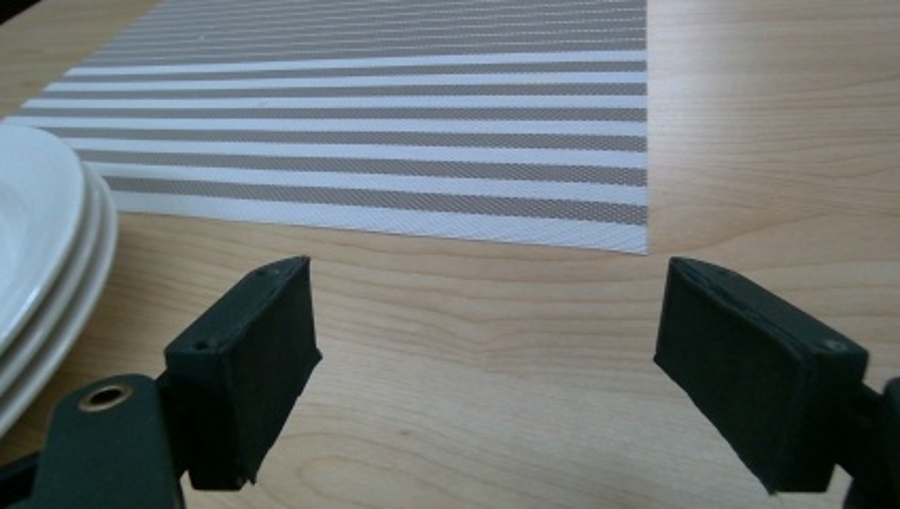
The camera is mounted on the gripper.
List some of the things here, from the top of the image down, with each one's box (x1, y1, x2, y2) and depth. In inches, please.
1. striped placemat: [6, 0, 647, 252]; 9.7 in
2. white plate: [0, 123, 87, 354]; 7.3 in
3. white plate: [0, 170, 117, 437]; 6.0 in
4. white plate: [0, 185, 104, 394]; 5.7 in

